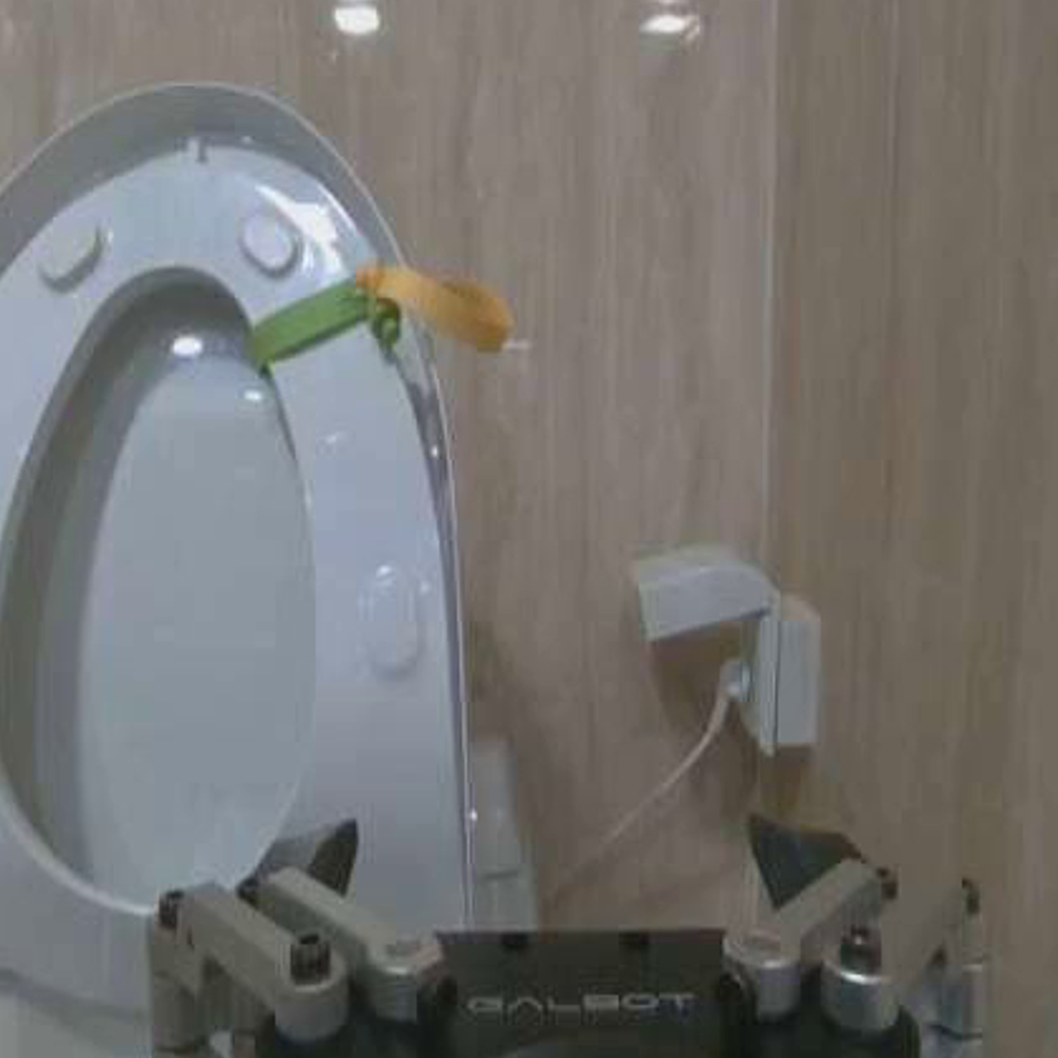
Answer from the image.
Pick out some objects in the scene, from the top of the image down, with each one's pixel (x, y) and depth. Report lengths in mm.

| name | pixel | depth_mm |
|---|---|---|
| green and orange ribbon | [470, 314] | 498 |
| white electrical outlet box | [690, 589] | 724 |

